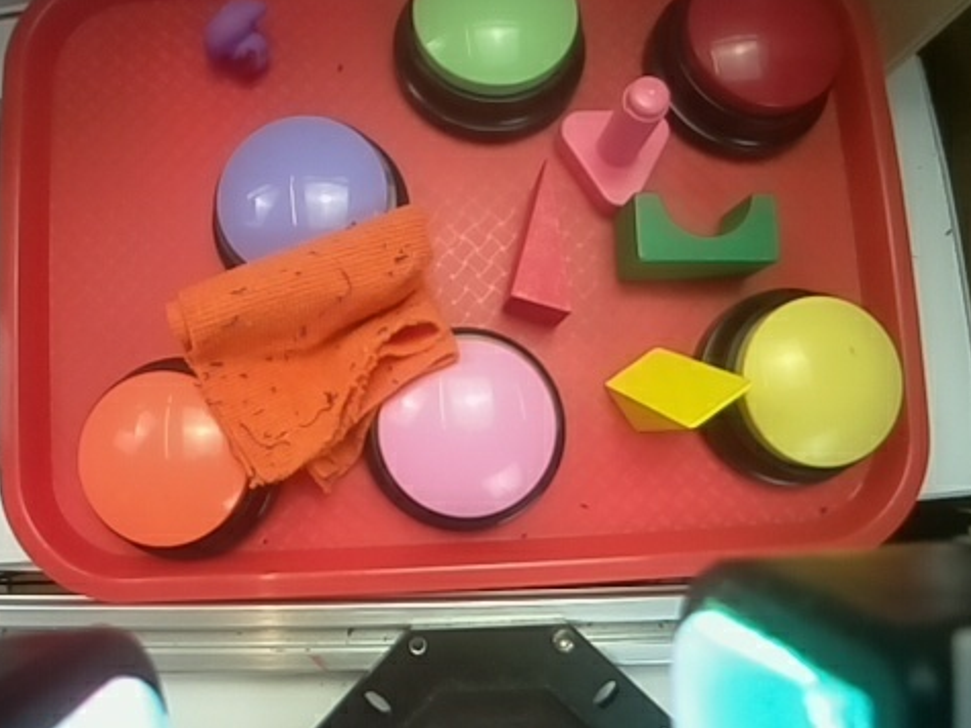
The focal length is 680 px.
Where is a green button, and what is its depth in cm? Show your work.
Location: (495, 19)
Edge pixels: (413, 19), (577, 19)
Span in pixels = 577 - 413 = 164 px
Physical span ~ 7.0 cm
Distance = focal length * physical span / span in pixels = 680 * 7.0 / 164 = 29.0 cm
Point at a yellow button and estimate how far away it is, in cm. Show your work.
Location: (818, 358)
Edge pixels: (820, 297), (820, 467)
Span in pixels = 467 - 297 = 170 px
Physical span ~ 6.9 cm
Distance = focal length * physical span / span in pixels = 680 * 6.9 / 170 = 27.6 cm
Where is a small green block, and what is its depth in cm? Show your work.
Location: (655, 250)
Edge pixels: (616, 237), (777, 237)
Span in pixels = 777 - 616 = 161 px
Physical span ~ 6.6 cm
Distance = focal length * physical span / span in pixels = 680 * 6.6 / 161 = 27.9 cm
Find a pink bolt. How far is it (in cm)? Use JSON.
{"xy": [646, 101], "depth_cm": 25.7}
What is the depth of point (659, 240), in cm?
27.5
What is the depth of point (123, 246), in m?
0.305
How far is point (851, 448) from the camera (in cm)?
26.6
